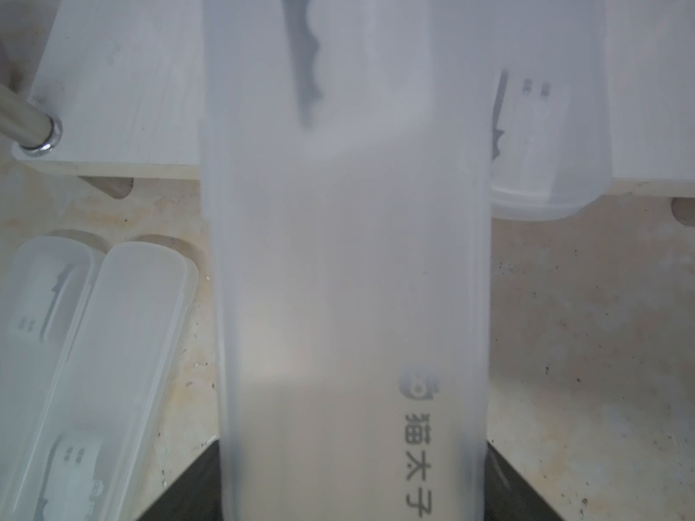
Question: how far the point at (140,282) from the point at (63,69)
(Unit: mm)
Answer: Roughly 154 millimeters.

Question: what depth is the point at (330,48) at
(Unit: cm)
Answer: I'd say 8.4 centimeters.

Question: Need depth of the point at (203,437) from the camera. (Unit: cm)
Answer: Close to 20.5 centimeters.

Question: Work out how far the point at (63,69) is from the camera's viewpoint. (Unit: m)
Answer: Maybe 0.221 meters.

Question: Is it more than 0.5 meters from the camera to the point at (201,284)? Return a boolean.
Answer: false

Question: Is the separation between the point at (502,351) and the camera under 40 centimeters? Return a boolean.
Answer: true

